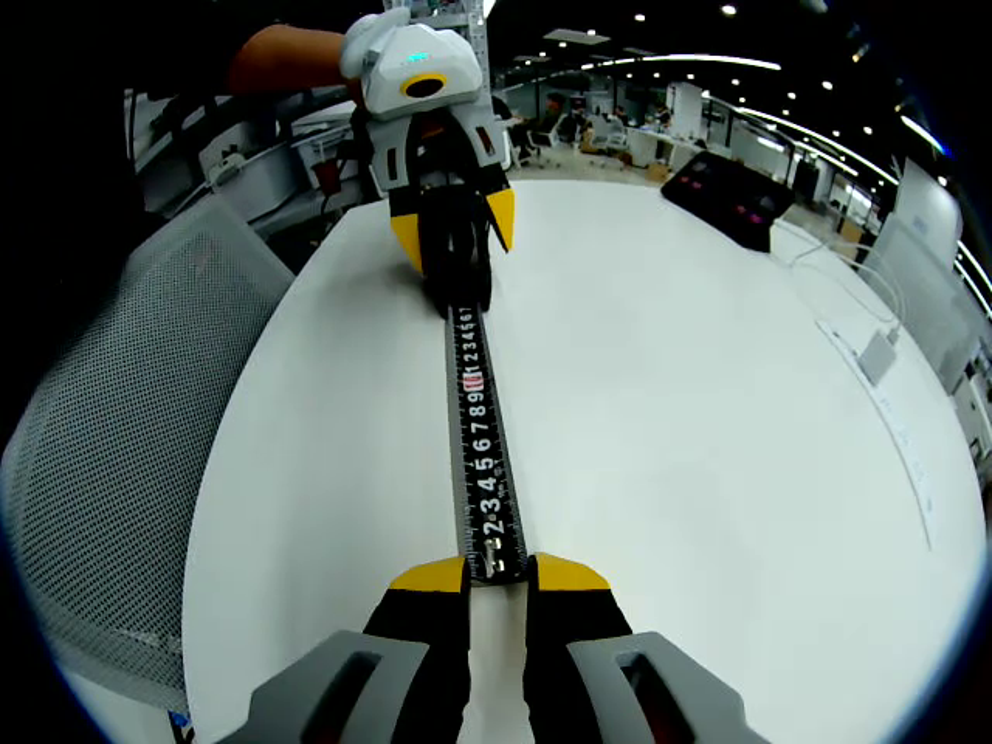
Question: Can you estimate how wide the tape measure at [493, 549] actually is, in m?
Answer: 0.026m

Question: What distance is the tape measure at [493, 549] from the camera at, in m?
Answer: 0.119m

